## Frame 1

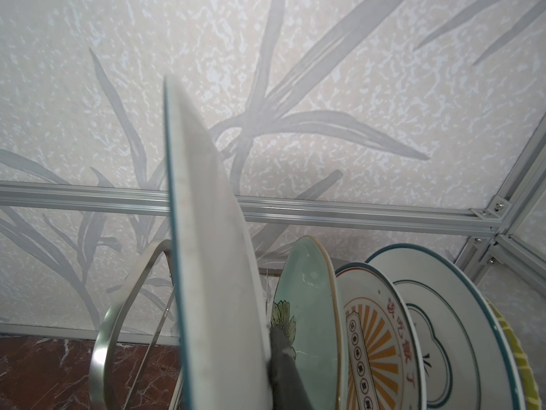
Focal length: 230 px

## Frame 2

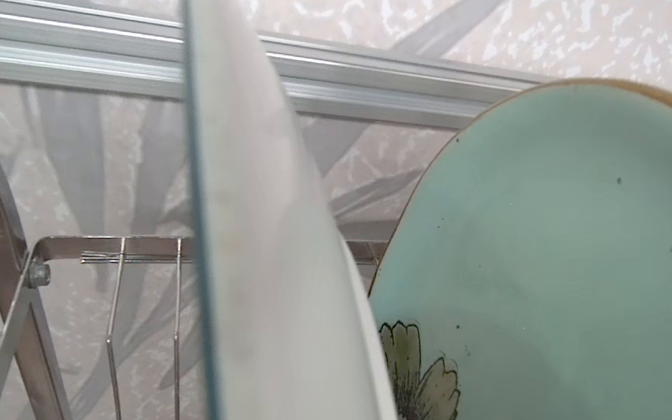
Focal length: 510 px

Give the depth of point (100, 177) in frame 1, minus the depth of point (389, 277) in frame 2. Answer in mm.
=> 156 mm.
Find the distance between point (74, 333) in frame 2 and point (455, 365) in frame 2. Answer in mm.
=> About 334 mm.
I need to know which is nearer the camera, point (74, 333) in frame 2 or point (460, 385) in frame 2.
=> Point (460, 385) in frame 2.
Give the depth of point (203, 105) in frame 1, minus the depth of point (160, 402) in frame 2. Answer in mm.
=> -133 mm.
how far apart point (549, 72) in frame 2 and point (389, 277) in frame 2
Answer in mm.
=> About 216 mm.
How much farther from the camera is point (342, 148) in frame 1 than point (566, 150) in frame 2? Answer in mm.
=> 237 mm.
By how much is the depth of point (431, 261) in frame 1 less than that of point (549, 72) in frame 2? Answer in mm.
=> 141 mm.
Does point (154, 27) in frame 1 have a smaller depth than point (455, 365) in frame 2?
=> No.
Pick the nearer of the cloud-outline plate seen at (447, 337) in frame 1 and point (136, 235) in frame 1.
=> The cloud-outline plate seen at (447, 337) in frame 1.
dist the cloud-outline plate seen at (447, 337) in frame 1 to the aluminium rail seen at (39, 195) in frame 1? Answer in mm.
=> About 583 mm.
